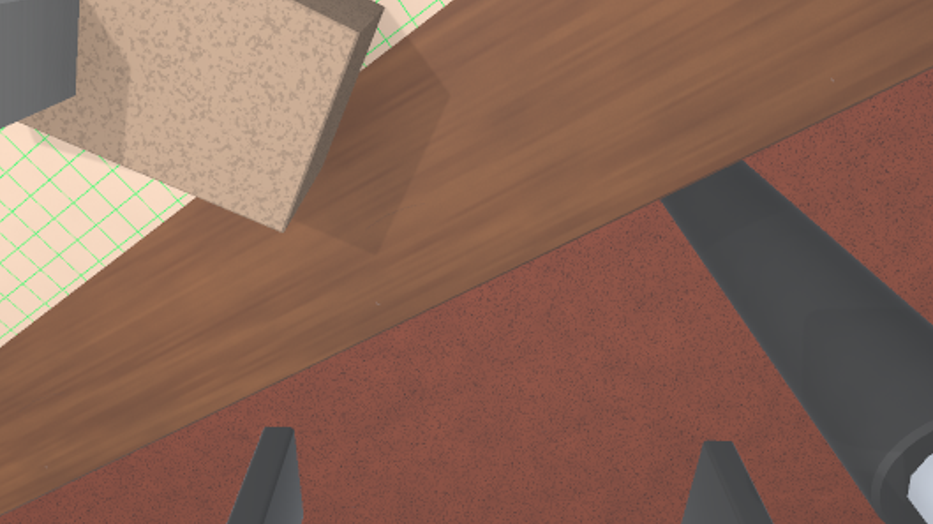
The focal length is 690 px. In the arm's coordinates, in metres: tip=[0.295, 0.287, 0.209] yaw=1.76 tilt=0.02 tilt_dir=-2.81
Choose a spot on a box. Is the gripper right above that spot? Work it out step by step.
Box: pixel (171, 32)
Spot straight below the gripper: (480, 182)
Gap right in the picture ≈ -0.095 m
Gap up in the picture ≈ 0.067 m
Picture right, in the arm's axes = (cos(yaw), sin(yaw)) = (cos(1.76), sin(1.76)) = (-0.188, 0.982)
Picture up, in the arm's axes = (-sin(yaw), cos(yaw)) = (-0.982, -0.188)
Move = gap right × picture right + gap up × picture up = -0.095 × (-0.188, 0.982) + 0.067 × (-0.982, -0.188) = (-0.048, -0.106) m
Target = tip + move = (0.295, 0.287) + (-0.048, -0.106) = (0.247, 0.181) m
Distance to move = √((-0.048)² + (-0.106)²) = 0.116 m
Lined up (within 0.02 m)? 0.116 ≥ 0.02, so no
